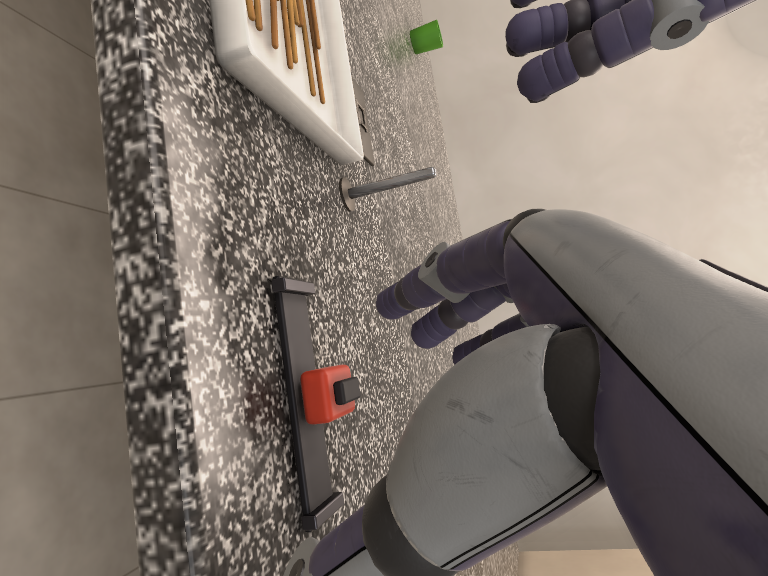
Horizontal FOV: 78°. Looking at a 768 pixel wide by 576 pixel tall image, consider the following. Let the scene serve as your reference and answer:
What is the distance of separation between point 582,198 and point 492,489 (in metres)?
2.146

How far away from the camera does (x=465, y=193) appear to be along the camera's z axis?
217.2 cm

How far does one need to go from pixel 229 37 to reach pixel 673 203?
78.58 inches

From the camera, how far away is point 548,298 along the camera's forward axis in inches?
3.75

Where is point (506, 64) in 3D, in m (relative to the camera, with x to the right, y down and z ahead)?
(0.557, -1.017, 2.158)

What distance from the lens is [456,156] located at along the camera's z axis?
2.198m

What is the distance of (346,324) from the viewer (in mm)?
577

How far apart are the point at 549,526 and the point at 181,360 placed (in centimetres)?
207.5

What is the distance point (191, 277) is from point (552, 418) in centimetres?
29.7

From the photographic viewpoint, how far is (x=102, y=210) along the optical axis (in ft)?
4.578

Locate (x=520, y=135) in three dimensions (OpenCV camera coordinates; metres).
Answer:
(0.609, -0.680, 2.116)

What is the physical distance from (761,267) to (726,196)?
301mm

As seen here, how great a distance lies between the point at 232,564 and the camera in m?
0.312

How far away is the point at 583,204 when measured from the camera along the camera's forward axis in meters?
2.015

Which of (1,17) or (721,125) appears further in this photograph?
(721,125)

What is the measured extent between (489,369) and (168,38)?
377 mm

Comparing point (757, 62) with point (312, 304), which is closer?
point (312, 304)

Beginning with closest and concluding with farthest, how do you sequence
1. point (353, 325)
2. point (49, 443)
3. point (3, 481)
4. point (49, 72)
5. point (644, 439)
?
point (644, 439) → point (353, 325) → point (3, 481) → point (49, 443) → point (49, 72)

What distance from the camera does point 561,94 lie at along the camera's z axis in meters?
2.075

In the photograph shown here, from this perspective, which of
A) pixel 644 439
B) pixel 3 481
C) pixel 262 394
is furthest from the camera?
pixel 3 481

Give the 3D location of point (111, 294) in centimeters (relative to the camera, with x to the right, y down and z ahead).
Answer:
(-78.7, 1.9, 137.1)

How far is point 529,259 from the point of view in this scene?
10.8 centimetres

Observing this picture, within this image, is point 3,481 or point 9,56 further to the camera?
point 9,56
